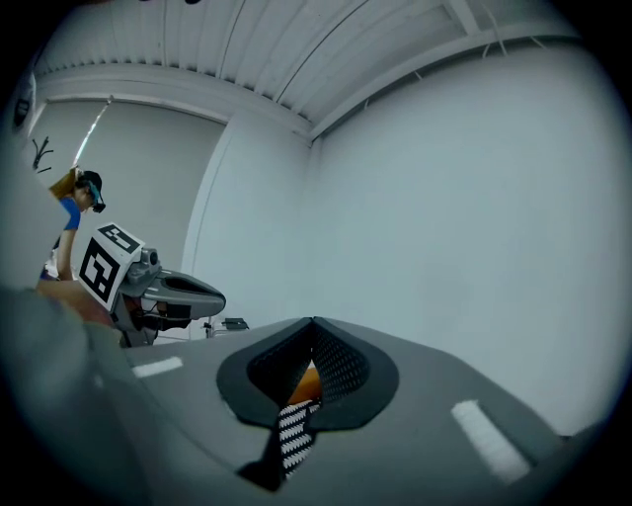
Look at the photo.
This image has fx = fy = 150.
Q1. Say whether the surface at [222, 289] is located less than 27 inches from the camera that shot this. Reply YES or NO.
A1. NO

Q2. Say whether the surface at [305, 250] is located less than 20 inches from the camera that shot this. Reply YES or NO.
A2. NO

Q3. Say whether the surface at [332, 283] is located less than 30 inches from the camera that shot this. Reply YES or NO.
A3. NO

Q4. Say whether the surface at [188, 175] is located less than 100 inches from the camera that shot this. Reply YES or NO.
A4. YES

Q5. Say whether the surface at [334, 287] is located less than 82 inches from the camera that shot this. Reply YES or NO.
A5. YES

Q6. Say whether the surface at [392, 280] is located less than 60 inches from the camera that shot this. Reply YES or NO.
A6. YES

